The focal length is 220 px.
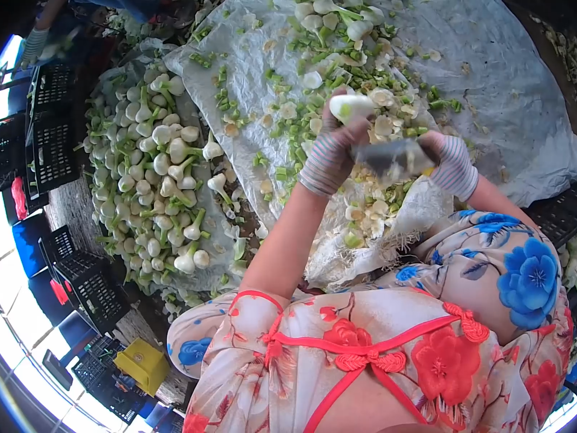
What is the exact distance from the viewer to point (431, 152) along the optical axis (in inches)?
9.59

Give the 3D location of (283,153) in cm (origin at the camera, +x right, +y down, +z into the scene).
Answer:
(-1.2, -14.7, 50.8)

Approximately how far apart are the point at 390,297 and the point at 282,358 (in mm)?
120

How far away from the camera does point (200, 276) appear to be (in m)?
0.720

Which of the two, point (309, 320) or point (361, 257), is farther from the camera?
point (361, 257)

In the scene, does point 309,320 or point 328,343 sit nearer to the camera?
point 328,343

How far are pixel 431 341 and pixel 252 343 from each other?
176 millimetres

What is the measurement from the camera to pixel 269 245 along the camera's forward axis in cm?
31.3

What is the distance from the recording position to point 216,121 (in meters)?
0.503

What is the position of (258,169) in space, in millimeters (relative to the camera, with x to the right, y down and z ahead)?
(-73, -116, 534)

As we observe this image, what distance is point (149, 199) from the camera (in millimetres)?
556

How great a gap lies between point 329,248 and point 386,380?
0.395 meters

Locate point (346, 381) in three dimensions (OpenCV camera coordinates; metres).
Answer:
(0.048, 0.140, 0.145)

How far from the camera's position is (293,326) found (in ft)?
0.690

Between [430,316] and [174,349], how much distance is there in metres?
0.351

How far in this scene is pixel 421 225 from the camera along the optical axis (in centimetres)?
37.8

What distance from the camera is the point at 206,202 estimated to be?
615mm

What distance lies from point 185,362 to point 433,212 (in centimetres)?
54.2

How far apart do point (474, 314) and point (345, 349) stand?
123 millimetres

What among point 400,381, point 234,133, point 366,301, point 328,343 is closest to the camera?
point 400,381

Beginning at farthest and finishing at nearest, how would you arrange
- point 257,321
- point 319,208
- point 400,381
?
point 319,208, point 257,321, point 400,381

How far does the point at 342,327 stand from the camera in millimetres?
193

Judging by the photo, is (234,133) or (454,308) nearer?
(454,308)
